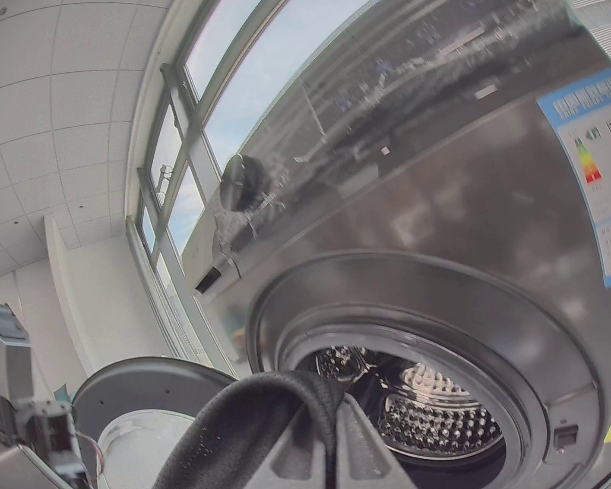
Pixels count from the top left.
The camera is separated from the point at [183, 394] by 28 centimeters.
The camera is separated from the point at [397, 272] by 15 centimeters.
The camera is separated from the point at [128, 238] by 337 centimeters.
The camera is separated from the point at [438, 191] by 12 centimeters.
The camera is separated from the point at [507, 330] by 10 centimeters.
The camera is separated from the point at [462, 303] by 12 centimeters.
